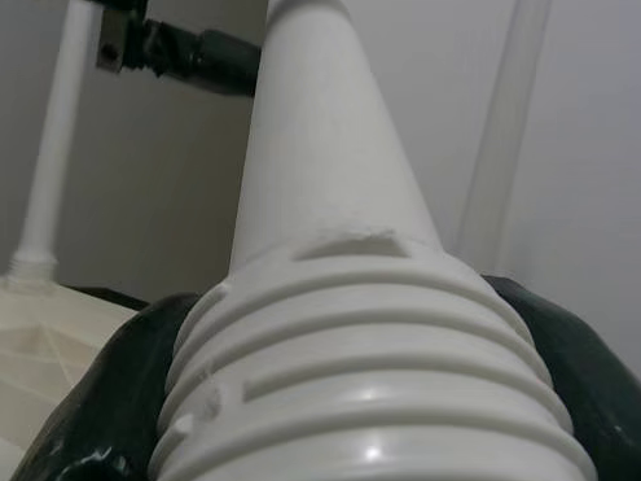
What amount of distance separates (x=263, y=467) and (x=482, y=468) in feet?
0.074

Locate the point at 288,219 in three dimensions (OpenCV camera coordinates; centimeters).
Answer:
(-0.5, -0.3, 7.4)

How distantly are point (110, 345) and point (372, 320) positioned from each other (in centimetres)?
3.7

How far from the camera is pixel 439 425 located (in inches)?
2.24

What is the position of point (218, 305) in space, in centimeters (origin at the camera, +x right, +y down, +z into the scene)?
(-1.3, 0.8, 6.4)

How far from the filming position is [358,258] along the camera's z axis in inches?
2.47

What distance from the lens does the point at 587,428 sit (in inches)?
2.55

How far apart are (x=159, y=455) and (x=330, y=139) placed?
0.054 metres

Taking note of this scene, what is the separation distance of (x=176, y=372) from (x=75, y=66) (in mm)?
644

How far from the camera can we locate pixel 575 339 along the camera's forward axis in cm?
7.1

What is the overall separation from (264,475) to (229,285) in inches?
0.91

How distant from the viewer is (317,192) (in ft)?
0.250

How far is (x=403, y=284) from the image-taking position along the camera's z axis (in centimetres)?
6.1

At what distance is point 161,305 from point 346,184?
3.3cm

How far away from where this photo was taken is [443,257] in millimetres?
67

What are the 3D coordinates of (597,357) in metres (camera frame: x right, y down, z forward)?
(0.035, 0.015, 0.069)

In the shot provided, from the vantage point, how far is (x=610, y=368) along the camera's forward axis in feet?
0.221

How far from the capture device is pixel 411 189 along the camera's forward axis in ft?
0.275
